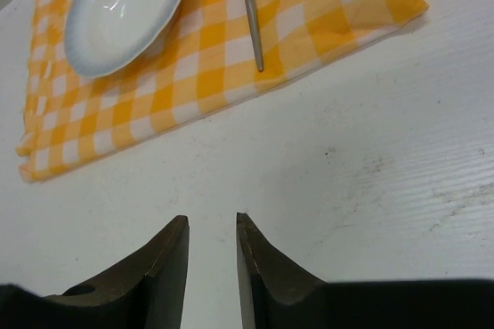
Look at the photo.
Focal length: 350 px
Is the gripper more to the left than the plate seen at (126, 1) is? no
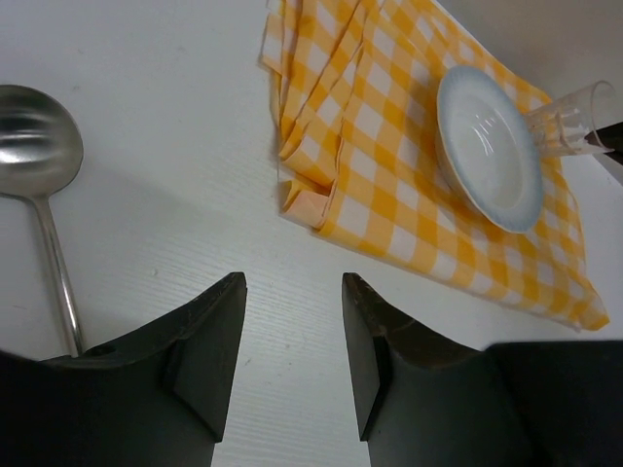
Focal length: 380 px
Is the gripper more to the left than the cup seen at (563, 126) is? yes
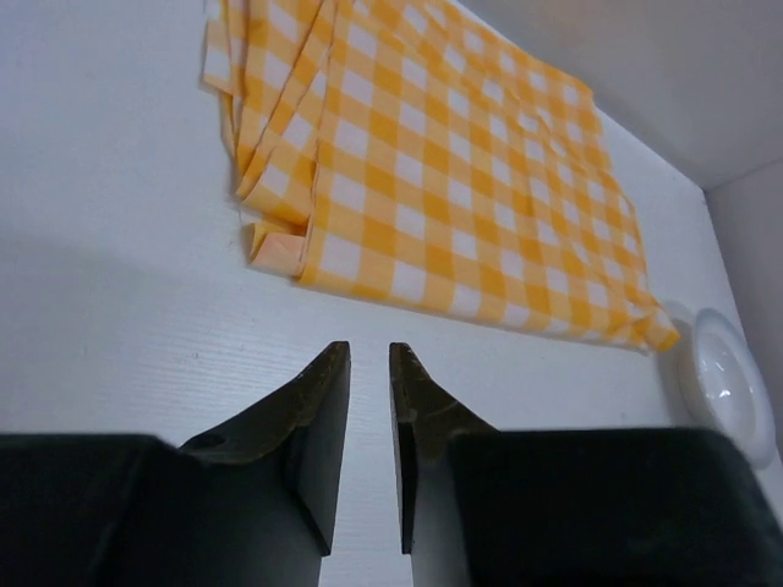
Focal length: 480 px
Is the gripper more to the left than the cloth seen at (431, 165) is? yes
